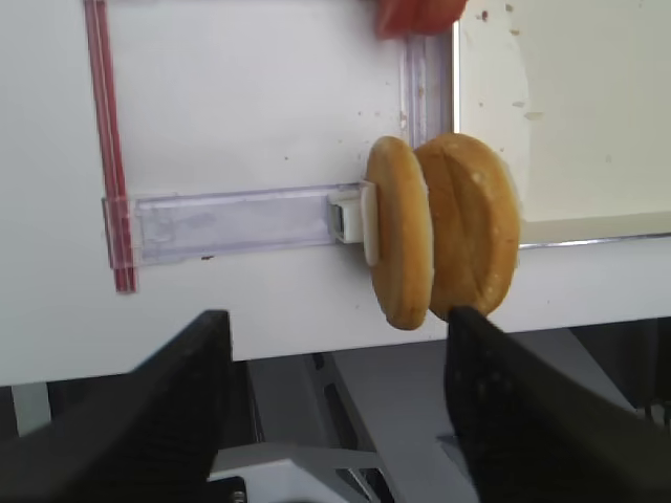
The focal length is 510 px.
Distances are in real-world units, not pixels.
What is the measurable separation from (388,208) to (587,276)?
0.576 ft

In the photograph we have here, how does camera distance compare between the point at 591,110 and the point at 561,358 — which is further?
the point at 561,358

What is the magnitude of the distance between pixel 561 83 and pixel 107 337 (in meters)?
0.300

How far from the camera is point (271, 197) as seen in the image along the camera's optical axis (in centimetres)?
29.2

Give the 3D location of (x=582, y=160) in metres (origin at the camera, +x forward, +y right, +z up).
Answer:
(0.316, 0.150, 0.041)

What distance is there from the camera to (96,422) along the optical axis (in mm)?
72

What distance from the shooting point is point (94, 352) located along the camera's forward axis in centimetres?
29.1

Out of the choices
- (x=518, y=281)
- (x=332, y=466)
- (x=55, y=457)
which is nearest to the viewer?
(x=55, y=457)

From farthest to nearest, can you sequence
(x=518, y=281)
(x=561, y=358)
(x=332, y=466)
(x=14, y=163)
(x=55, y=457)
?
(x=561, y=358) > (x=332, y=466) > (x=518, y=281) > (x=14, y=163) > (x=55, y=457)

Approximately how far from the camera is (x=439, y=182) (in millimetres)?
243

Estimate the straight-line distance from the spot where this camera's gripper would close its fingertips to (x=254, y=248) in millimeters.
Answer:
181

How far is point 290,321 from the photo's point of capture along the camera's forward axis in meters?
0.305

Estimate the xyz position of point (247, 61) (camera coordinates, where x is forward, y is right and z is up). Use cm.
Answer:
(27.9, -4.8, 9.0)

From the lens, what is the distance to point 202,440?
3.95 inches

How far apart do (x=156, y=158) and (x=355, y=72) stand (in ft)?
0.392

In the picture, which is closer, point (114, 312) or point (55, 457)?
point (55, 457)

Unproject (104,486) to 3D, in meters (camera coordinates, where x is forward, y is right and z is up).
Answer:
(0.059, -0.026, -0.029)

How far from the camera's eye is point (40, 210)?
0.274m

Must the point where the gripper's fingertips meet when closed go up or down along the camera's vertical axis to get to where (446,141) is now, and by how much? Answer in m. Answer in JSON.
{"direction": "up", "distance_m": 0.068}

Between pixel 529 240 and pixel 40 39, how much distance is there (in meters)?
0.283

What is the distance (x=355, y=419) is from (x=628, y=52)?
0.449 m

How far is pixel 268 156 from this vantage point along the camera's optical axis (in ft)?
0.946

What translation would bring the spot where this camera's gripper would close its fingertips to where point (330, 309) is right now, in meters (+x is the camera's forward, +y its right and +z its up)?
(0.187, -0.005, -0.021)

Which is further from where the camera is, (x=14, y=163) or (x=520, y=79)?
(x=520, y=79)

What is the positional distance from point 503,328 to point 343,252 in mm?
117

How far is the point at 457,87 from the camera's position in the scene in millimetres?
291

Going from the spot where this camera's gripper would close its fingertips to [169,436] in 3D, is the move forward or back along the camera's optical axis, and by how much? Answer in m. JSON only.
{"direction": "back", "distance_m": 0.039}
